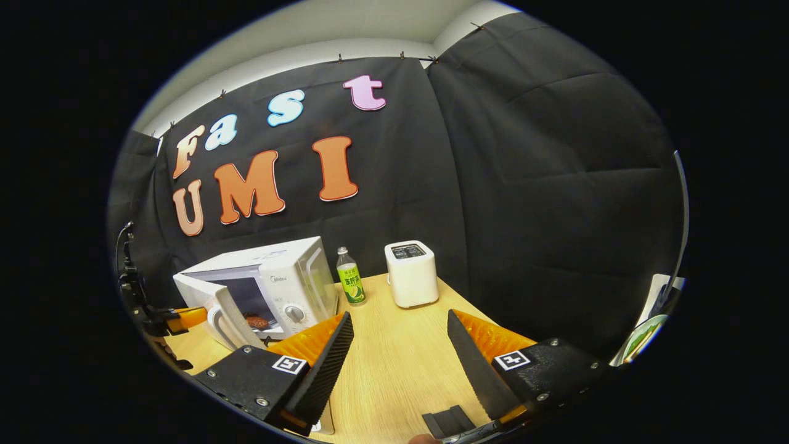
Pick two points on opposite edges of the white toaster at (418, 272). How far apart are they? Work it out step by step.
Real size ≈ 12.4 cm
Edge pixels: (388, 277), (436, 270)
Size in the image = √((436 - 388)² + (277 - 270)²) = 49 px
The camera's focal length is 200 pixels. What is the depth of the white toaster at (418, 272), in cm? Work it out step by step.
Distance = focal length × real size / size in the image = 200 × 12.4 / 49 = 50.6 cm
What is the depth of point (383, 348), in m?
0.347
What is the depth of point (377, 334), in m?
0.399
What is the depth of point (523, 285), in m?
0.674
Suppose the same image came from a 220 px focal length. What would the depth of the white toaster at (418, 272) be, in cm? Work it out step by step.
Distance = focal length × real size / size in the image = 220 × 12.4 / 49 = 55.7 cm
